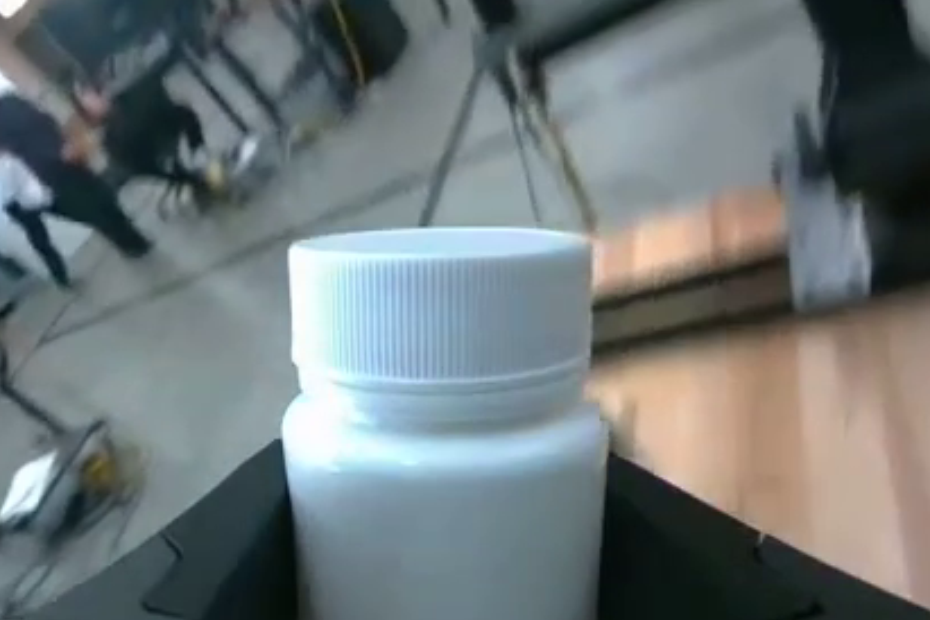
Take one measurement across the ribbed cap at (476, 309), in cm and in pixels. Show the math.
Real size ~ 3.3 cm
Edge pixels: (293, 309), (589, 309)
Apparent size = 589 - 293 = 296 px
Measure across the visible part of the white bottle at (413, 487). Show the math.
Real size ~ 3.5 cm
Edge pixels: (290, 487), (603, 487)
Apparent size = 603 - 290 = 313 px
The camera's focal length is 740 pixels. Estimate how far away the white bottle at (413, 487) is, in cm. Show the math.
Depth = focal length * real size / apparent size = 740 * 3.5 / 313 = 8.3 cm
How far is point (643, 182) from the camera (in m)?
2.286
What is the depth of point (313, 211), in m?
3.780
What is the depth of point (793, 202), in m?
0.582
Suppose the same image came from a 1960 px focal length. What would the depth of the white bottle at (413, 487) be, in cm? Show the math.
Depth = focal length * real size / apparent size = 1960 * 3.5 / 313 = 21.9 cm
